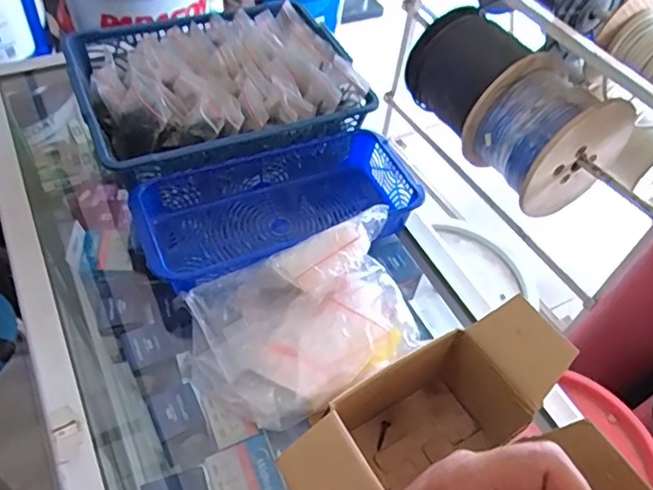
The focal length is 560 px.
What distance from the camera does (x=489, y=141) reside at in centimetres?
145.7

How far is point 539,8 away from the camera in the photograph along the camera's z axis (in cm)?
140.5

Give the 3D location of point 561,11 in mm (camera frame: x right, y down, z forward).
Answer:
(592, -587, 1401)

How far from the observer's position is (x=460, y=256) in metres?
1.068

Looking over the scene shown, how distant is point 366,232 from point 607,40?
119.4cm

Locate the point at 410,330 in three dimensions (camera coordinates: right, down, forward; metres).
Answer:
(0.067, 0.068, 0.444)

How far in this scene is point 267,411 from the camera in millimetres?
429

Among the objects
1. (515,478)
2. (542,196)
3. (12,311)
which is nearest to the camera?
(515,478)

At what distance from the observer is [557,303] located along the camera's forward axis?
6.537 ft

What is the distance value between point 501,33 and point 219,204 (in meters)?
1.309

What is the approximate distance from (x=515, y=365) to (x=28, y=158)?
0.720 m

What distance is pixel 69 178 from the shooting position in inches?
31.54

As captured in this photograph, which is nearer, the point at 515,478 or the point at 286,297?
the point at 515,478

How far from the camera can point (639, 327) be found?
1.268 m

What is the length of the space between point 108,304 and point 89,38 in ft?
1.024

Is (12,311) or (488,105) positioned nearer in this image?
(12,311)

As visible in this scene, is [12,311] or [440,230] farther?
[12,311]

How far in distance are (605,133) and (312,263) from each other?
118.3cm

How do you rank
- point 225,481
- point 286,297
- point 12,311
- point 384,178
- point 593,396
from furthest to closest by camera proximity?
point 12,311 > point 593,396 > point 384,178 > point 225,481 > point 286,297

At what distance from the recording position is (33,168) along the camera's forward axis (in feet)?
2.652

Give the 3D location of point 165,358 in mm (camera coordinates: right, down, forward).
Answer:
(-187, 132, 647)

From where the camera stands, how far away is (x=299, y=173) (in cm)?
61.8

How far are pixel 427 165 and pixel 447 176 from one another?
0.318 feet
